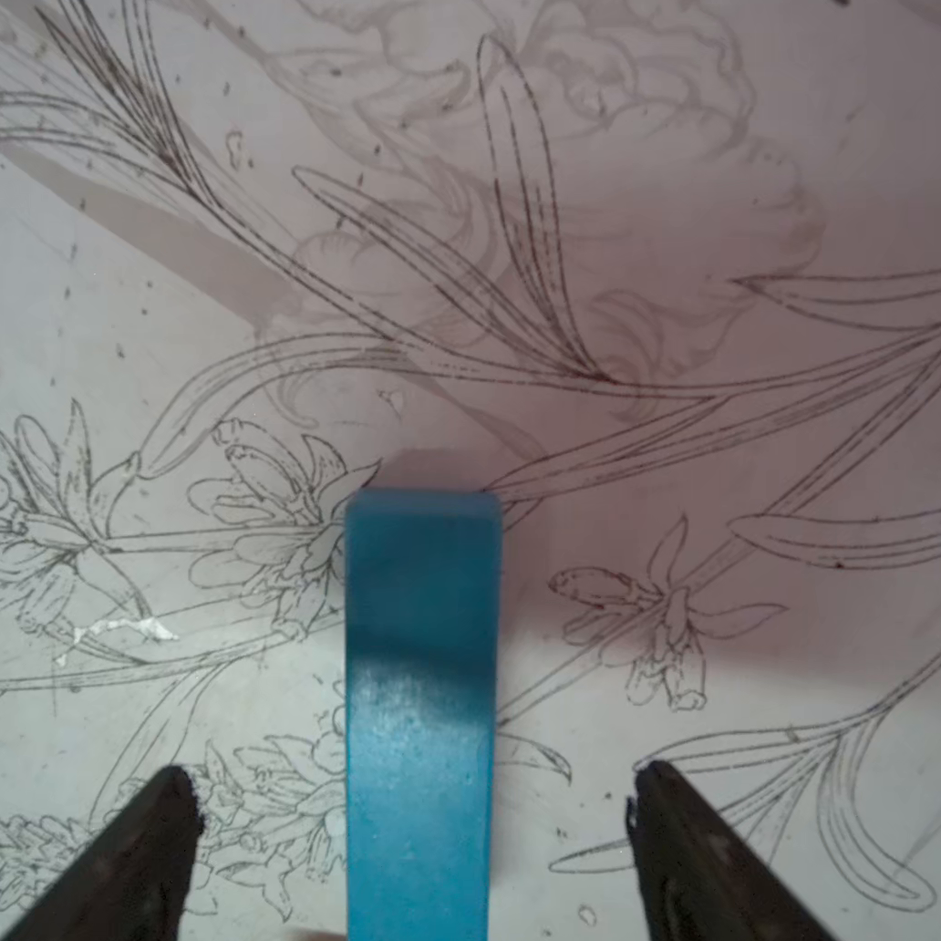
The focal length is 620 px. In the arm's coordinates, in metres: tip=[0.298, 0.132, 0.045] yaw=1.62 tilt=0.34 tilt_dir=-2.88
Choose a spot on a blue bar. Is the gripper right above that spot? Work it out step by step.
Blue bar: pixel (419, 541)
Going straight down, the gripper lands at: (428, 718)
Error right in the picture ≈ -0.001 m
Error up in the picture ≈ 0.033 m
Picture right, in the arm's axes = (cos(yaw), sin(yaw)) = (cos(1.62), sin(1.62)) = (-0.049, 0.999)
Picture up, in the arm's axes = (-sin(yaw), cos(yaw)) = (-0.999, -0.049)
Move = error right × picture right + error up × picture up = -0.001 × (-0.049, 0.999) + 0.033 × (-0.999, -0.049) = (-0.033, -0.003) m
New position = tip + move = (0.298, 0.132) + (-0.033, -0.003) = (0.265, 0.129) m
Length of the move = √((-0.033)² + (-0.003)²) = 0.033 m
Lined up (within 0.02 m)? 0.033 ≥ 0.02, so no
